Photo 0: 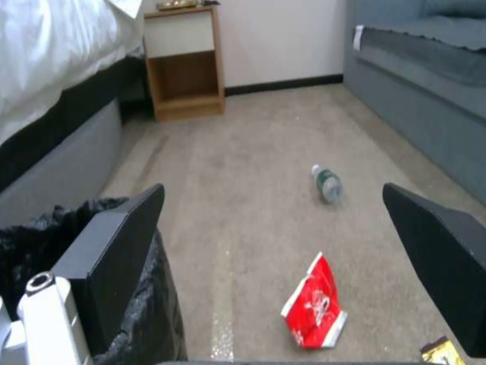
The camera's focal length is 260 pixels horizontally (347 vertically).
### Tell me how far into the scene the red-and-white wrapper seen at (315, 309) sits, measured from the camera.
0.488 m

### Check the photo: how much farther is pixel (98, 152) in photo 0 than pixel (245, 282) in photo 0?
0.393 m

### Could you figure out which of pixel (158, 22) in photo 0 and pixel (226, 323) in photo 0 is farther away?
Pixel (158, 22) in photo 0

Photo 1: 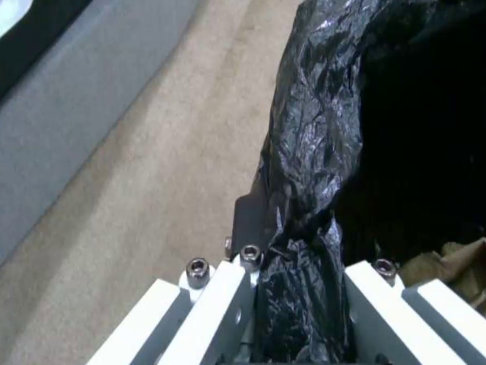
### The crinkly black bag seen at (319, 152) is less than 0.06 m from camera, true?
No

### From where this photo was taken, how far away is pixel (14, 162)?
0.382 m

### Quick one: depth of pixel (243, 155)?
0.556 m

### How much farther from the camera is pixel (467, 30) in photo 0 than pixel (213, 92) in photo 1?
0.281 m

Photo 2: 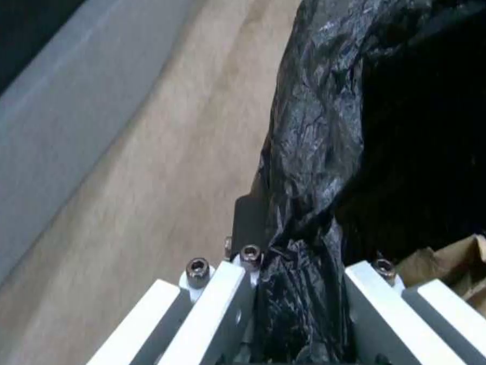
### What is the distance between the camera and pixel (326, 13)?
0.119 m

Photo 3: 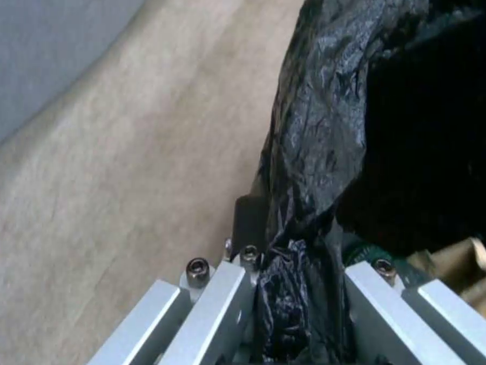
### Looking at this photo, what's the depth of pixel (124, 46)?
0.428 m

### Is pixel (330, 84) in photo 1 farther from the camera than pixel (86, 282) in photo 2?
No

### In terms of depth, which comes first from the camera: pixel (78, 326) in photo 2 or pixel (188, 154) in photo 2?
Pixel (78, 326) in photo 2

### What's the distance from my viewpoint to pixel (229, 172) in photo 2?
0.526 m

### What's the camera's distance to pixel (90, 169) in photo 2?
0.491 m

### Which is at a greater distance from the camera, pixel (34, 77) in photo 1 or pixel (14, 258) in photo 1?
Pixel (14, 258) in photo 1

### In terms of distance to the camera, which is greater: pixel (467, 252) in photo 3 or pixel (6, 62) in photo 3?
Pixel (6, 62) in photo 3

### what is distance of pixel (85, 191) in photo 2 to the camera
0.488 m

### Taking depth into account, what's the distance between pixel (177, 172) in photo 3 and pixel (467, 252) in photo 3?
0.332 m

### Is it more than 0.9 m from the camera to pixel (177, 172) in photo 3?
No

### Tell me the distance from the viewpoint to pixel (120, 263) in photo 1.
0.451 m

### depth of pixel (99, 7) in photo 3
0.356 m

